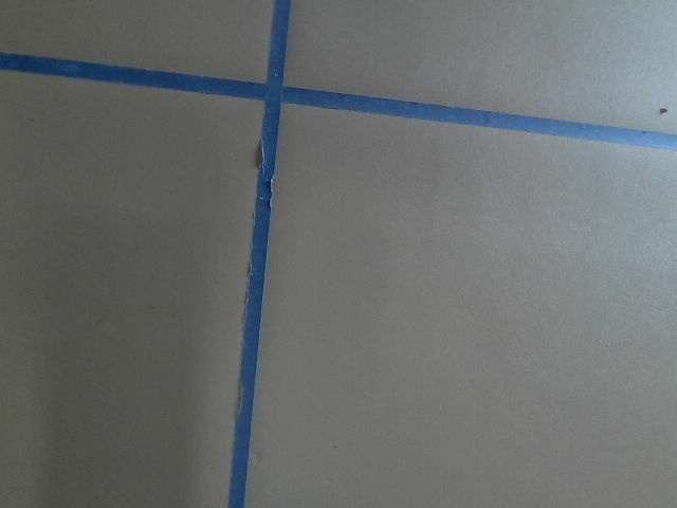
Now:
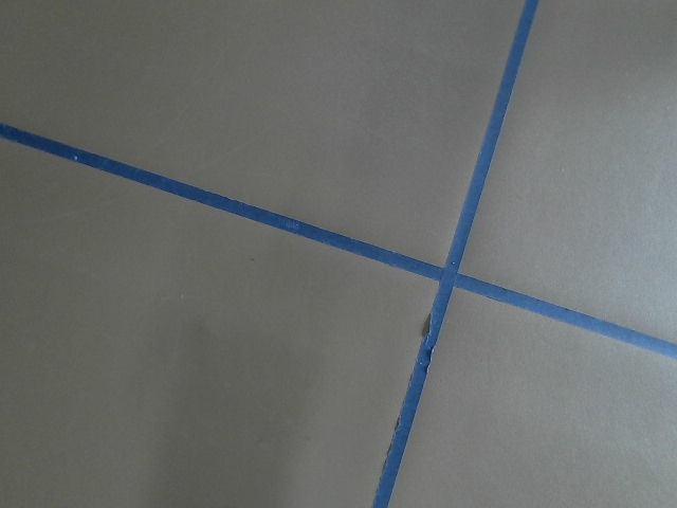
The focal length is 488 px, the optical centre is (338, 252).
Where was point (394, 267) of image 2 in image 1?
[206, 94]
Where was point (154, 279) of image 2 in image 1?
out of view
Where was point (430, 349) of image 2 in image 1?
[268, 181]
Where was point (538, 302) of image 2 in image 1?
[381, 101]
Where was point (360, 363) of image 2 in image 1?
[192, 213]
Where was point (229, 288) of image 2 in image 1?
[13, 160]
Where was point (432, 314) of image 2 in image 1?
[262, 141]
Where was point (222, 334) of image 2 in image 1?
[22, 216]
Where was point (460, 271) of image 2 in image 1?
[285, 83]
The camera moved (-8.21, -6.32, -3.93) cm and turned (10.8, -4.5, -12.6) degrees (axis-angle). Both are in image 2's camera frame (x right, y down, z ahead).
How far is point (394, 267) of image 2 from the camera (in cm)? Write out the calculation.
Same point in image 1: (206, 94)
Lens distortion: small
Without the rotation = (206, 94) rotated by (-10.8, 4.5, 12.6) degrees = (277, 173)
Parallax in x = 277 − 394 = -117 px
Pixels from centre = 277 − 338 = -61 px
Depth = (focal length × move right − pixels from centre × move ahead) / parallax = (488 × (-8.21) − (-61) × (-3.93)) / (-117) = (-4006.48 − 239.73) / (-117) = -4246.21 / (-117) = 36.3 cm
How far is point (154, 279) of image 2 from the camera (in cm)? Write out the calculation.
Same point in image 1: out of view, so can't triangulate
Estimated depth ≈ 35.5 cm
